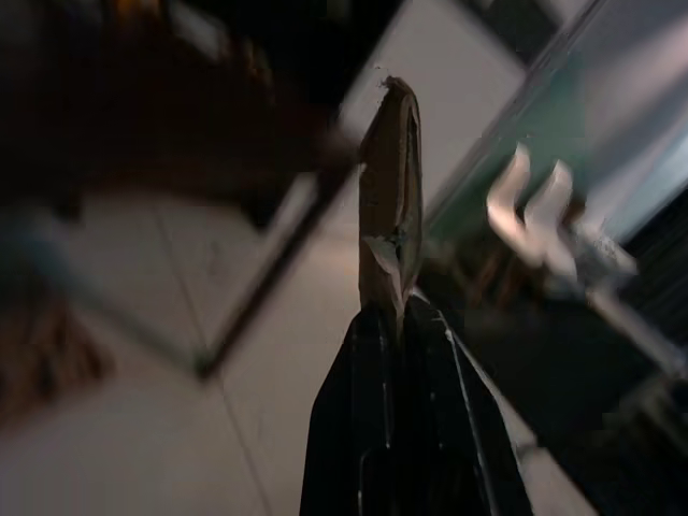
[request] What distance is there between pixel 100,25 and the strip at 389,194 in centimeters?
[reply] roughly 102.1 cm
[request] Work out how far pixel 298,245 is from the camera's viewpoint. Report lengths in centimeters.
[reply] roughly 90.2 cm
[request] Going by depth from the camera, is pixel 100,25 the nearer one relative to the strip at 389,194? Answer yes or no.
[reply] no
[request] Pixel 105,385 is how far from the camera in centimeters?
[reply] roughly 93.9 cm
